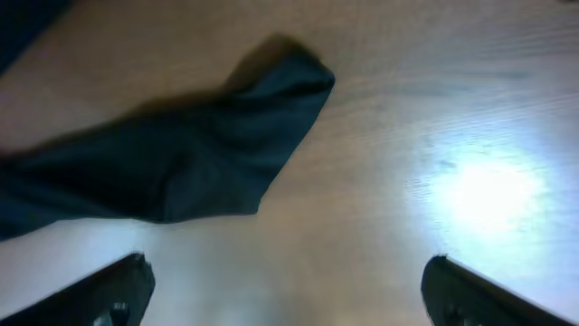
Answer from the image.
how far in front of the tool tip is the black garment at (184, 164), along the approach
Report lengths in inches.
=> 5.9 in
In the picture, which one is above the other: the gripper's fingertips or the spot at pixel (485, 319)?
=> the gripper's fingertips
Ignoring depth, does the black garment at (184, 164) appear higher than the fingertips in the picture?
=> yes
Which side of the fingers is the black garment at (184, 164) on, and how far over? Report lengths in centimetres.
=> left: 8.7 cm
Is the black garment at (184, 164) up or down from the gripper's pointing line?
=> down
